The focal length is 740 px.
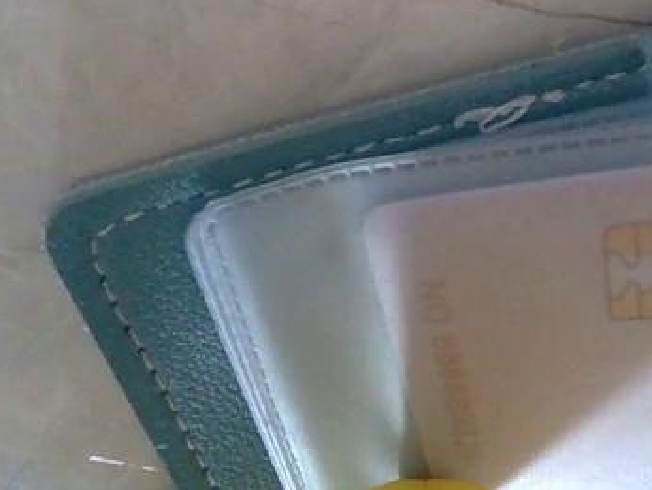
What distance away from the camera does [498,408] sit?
81 millimetres

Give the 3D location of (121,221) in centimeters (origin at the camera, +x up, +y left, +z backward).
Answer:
(0.2, 1.9, -7.2)

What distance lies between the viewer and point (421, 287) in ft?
0.243

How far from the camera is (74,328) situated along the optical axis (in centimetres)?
7.8

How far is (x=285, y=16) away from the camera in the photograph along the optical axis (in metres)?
0.065

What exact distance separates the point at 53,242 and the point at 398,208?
3.2 cm

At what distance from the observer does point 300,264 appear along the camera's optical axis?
0.074 m

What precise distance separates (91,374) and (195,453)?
0.015 metres

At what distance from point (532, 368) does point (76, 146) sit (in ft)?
0.165

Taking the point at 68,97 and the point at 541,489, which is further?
the point at 541,489

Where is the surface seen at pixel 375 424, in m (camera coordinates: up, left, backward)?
(-0.020, -0.006, -0.083)

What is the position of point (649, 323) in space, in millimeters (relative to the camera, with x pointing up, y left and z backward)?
(-8, -34, -75)

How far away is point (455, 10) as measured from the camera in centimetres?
6.7

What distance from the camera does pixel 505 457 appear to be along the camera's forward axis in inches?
3.34

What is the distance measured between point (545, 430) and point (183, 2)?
5.9cm

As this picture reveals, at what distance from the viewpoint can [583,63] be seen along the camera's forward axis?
68mm

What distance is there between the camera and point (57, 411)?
0.083 metres

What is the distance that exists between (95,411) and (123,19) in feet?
0.140
